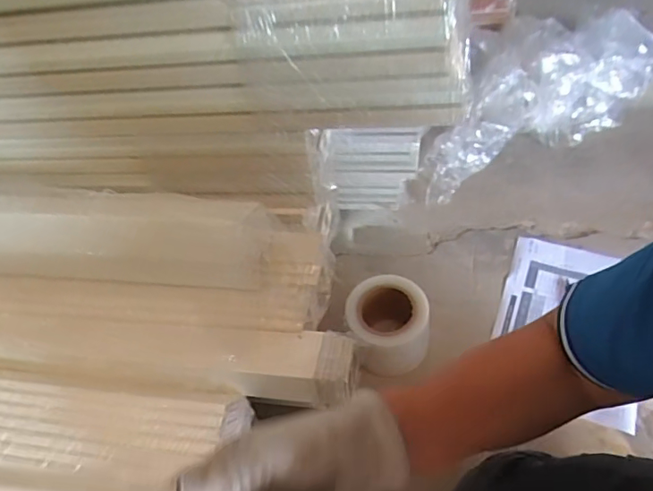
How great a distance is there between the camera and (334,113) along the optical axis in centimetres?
54.7

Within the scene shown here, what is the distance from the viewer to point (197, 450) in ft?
1.689

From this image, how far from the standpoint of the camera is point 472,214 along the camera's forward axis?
0.928 m

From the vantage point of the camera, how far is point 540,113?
0.961 metres

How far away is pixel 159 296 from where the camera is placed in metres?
0.599

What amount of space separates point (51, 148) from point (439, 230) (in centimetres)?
62.0

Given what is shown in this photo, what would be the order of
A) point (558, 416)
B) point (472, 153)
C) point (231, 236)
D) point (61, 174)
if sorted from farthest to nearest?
point (472, 153) → point (61, 174) → point (231, 236) → point (558, 416)

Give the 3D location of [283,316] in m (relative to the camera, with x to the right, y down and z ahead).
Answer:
(-0.049, 0.080, 0.586)

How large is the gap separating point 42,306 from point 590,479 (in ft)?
1.973

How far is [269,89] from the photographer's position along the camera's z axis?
540mm

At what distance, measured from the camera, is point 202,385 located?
1.882 ft

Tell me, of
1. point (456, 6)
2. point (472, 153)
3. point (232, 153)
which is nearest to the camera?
point (456, 6)

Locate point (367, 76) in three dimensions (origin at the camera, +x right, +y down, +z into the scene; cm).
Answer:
(4.0, -16.5, 51.0)

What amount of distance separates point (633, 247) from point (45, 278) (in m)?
0.870

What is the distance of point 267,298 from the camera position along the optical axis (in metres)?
0.589

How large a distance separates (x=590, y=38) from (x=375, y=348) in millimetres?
727

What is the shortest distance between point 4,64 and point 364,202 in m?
0.571

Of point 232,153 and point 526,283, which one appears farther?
point 526,283

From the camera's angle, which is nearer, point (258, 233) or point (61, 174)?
point (258, 233)

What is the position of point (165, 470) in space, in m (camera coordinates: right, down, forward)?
(-0.157, 0.220, 0.509)

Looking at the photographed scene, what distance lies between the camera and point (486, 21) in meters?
0.974

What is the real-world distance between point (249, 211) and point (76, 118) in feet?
0.868

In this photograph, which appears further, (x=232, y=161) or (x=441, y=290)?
(x=441, y=290)
